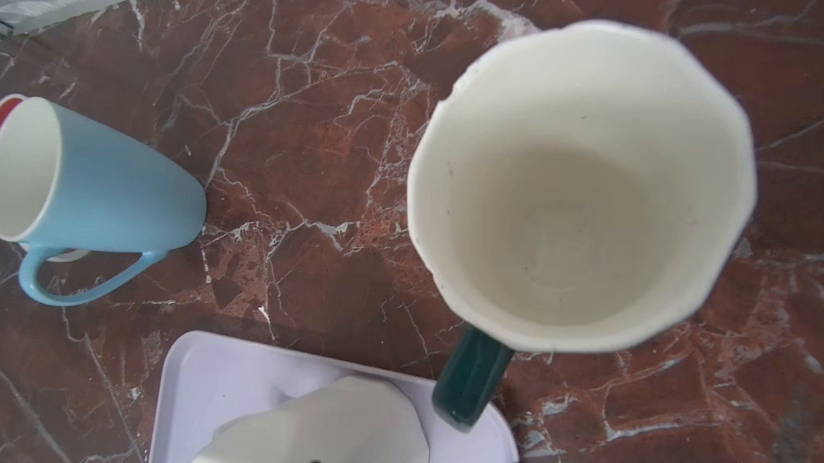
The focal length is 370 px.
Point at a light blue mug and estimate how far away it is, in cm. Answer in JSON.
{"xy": [80, 189], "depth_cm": 21.4}
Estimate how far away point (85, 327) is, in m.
0.353
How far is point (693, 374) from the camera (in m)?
0.174
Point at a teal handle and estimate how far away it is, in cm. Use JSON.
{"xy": [473, 373], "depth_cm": 11.4}
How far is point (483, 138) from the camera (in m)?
0.122
